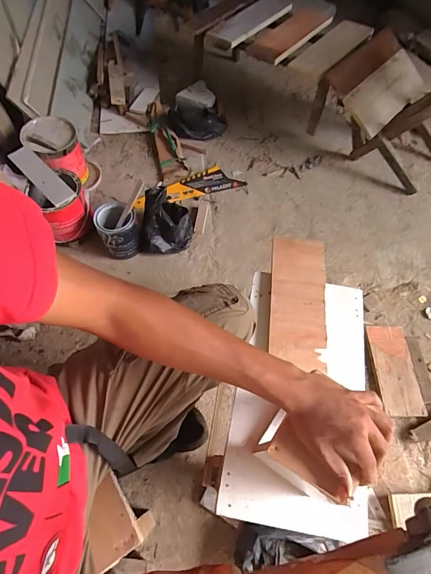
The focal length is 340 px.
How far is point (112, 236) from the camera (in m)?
0.892
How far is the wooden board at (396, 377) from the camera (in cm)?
86.1
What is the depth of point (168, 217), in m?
0.898
